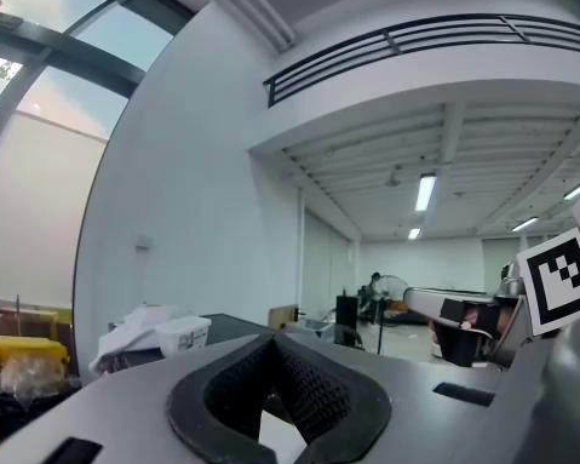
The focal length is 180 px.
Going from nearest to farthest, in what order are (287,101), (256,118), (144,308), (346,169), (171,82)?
1. (144,308)
2. (171,82)
3. (287,101)
4. (256,118)
5. (346,169)

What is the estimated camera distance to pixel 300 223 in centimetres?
266.1

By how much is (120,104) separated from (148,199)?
1.006 meters

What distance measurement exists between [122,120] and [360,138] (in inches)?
87.97

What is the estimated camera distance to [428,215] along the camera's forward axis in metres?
3.859

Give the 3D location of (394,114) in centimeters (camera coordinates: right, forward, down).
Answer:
(106.0, 158.2, -117.6)

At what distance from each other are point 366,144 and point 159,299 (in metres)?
2.560

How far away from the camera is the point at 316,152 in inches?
89.20

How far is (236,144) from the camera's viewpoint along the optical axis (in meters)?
1.697

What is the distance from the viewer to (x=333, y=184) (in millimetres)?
3068

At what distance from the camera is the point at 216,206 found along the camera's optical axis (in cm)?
144.1

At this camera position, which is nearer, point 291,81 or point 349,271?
point 291,81

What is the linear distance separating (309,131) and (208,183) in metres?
1.021

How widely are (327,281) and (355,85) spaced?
11.533ft

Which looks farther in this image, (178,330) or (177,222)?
(177,222)

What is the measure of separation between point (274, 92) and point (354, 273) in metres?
5.080

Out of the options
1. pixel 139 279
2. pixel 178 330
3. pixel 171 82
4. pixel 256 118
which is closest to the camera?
pixel 178 330

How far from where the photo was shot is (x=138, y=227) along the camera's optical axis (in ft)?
2.966

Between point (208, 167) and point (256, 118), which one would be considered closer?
point (208, 167)

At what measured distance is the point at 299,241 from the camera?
2594 millimetres

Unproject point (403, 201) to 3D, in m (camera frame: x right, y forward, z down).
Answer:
(2.288, 3.442, -0.622)

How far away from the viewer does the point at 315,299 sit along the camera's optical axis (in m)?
3.353

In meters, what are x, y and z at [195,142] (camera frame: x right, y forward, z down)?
(-0.744, 1.293, -0.741)
